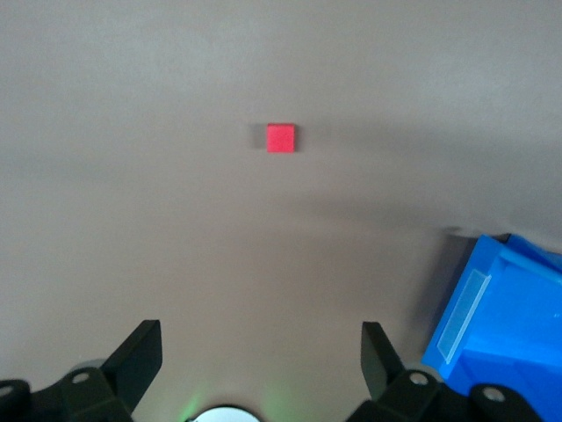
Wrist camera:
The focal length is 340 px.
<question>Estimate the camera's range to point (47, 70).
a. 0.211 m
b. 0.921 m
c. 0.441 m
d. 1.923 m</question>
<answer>c.</answer>
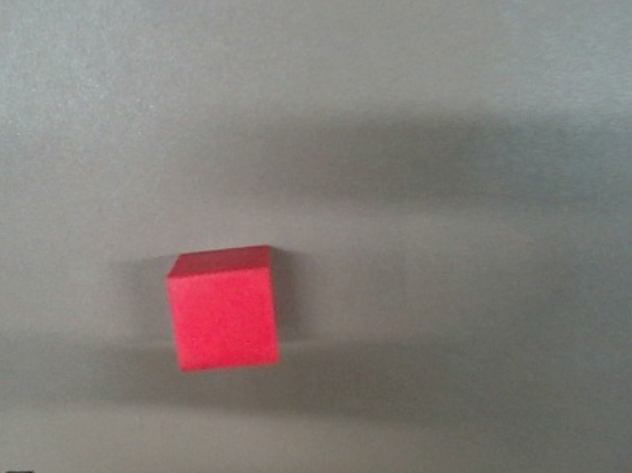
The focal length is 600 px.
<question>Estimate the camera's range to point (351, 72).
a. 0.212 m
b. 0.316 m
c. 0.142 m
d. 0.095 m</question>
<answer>a.</answer>
